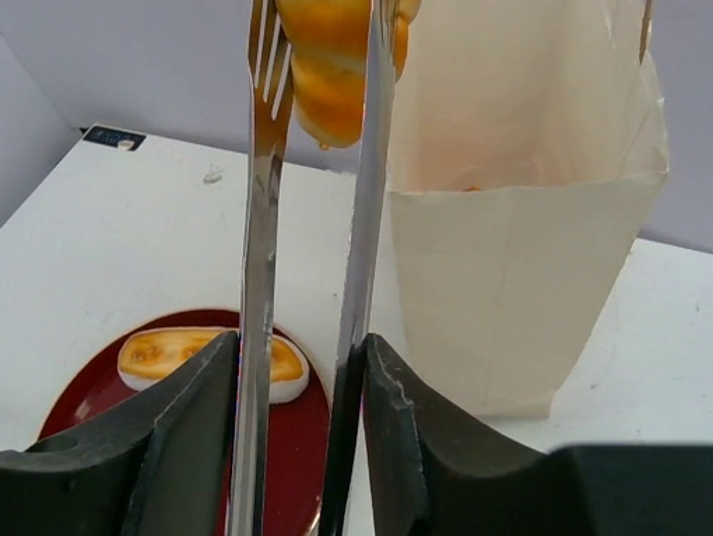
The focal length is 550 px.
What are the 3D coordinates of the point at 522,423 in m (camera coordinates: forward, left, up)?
(0.489, -0.146, -0.138)

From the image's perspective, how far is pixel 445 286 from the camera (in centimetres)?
31.9

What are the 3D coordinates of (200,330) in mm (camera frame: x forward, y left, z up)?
(541, 157, -63)

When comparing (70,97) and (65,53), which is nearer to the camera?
(65,53)

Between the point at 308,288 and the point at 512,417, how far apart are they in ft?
0.819

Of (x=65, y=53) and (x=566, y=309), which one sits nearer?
(x=566, y=309)

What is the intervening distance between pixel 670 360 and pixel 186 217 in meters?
0.558

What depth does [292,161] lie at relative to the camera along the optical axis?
2.385 feet

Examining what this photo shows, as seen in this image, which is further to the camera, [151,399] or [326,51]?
[326,51]

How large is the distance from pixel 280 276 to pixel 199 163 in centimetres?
24.4

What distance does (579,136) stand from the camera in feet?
1.415

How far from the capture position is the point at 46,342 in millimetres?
615

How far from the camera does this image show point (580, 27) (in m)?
0.429

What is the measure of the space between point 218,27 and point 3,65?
14.85 inches

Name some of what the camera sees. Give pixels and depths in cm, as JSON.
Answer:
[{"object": "cream paper bag", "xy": [533, 223], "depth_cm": 27.1}]

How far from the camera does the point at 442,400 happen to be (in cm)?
9.9

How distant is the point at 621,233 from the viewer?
0.275m

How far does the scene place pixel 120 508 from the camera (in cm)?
5.9
